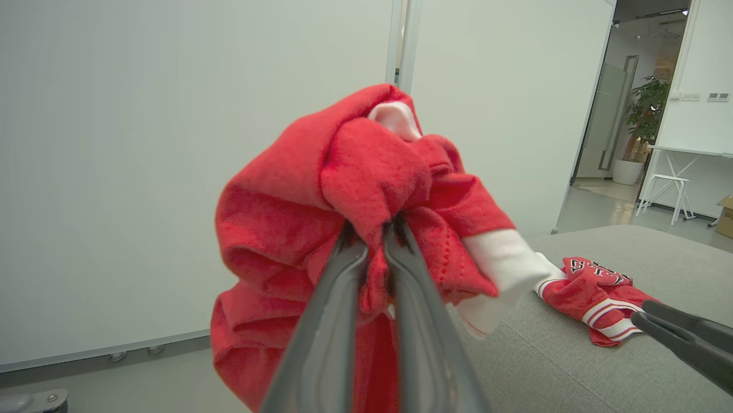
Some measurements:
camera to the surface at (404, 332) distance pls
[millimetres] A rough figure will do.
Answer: 60
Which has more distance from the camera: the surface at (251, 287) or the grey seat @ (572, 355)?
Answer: grey seat @ (572, 355)
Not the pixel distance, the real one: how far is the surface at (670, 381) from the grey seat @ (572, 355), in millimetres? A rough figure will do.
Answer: 119
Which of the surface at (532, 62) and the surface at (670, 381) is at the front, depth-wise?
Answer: surface at (670, 381)
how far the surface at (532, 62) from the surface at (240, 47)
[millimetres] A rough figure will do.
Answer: 975
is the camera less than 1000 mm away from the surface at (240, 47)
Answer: yes
